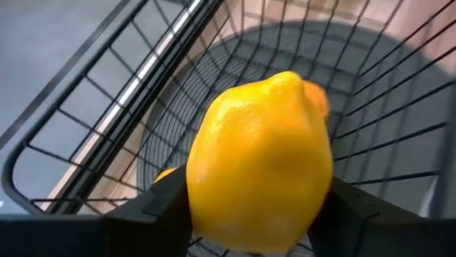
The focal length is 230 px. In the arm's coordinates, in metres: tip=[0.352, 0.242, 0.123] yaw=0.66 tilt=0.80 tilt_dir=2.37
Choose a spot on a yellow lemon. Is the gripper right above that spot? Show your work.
Yellow lemon: pixel (260, 160)
Spot straight below the gripper: (250, 170)
Offset right in the image ~ 0.005 m
Offset up in the image ~ -0.009 m, after correcting for the viewing angle (in raw pixels, the point is above the landing spot)
Image right, in the arm's axes = (cos(yaw), sin(yaw)) = (cos(0.66), sin(0.66)) = (0.790, 0.613)
Image up, in the arm's axes = (-sin(yaw), cos(yaw)) = (-0.613, 0.790)
Move = offset right * image right + offset up * image up = 0.005 * (0.790, 0.613) + (-0.009) * (-0.613, 0.790) = (0.009, -0.004) m
New position = tip + move = (0.352, 0.242) + (0.009, -0.004) = (0.361, 0.238) m
Length of the move = sqrt(0.009**2 + (-0.004)**2) = 0.010 m
Lined up (within 0.02 m)? 0.010 < 0.02, so yes
